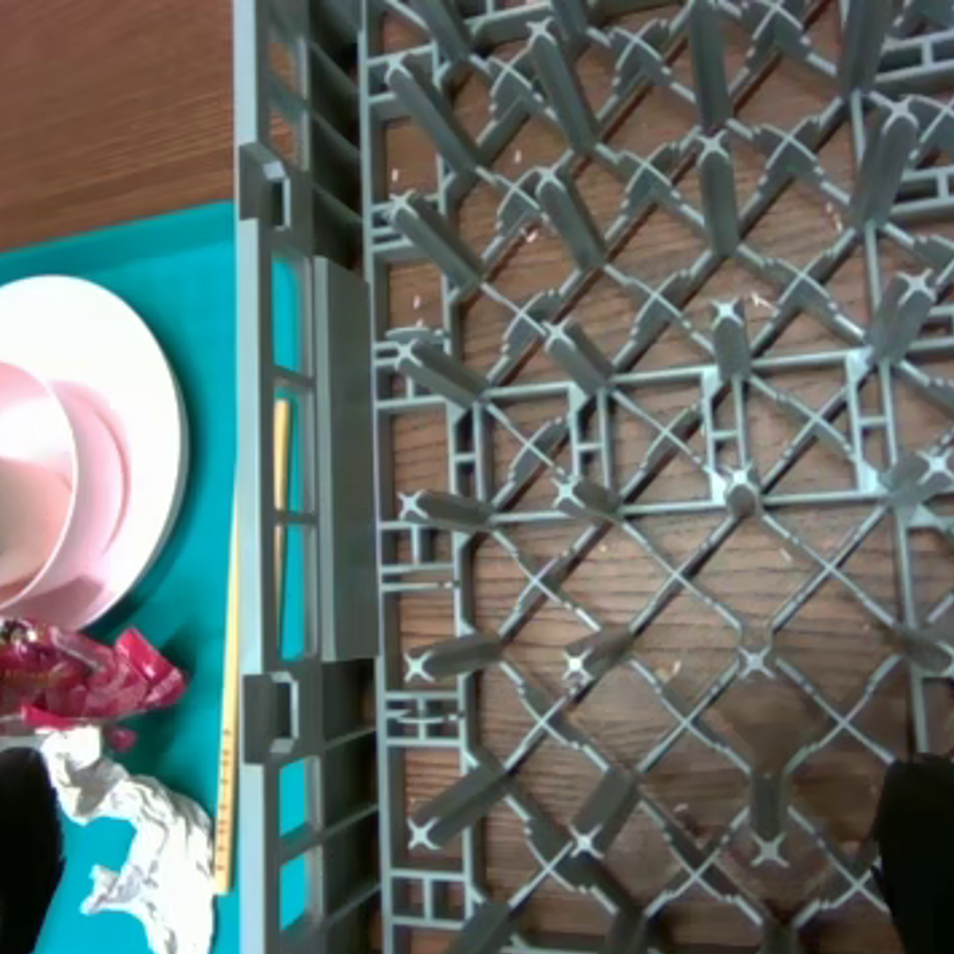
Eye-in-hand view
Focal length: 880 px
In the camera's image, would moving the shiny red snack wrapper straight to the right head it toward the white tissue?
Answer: Yes
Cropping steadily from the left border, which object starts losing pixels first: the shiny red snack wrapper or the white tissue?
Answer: The shiny red snack wrapper
